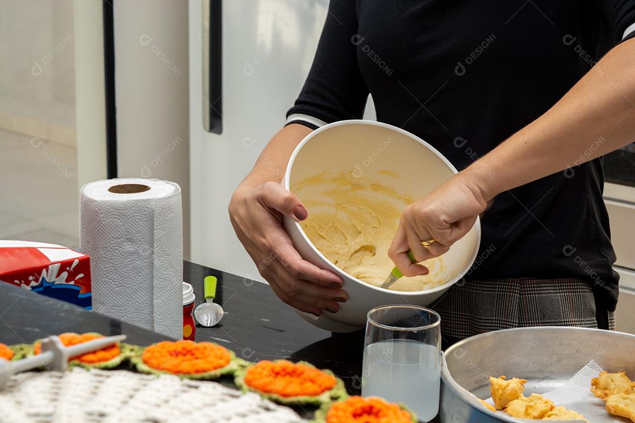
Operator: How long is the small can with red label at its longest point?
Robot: 0.08 meters.
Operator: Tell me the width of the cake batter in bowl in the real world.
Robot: 0.27 meters.
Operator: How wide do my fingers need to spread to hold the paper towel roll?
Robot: 0.11 meters.
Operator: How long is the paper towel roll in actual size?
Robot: 0.19 meters.
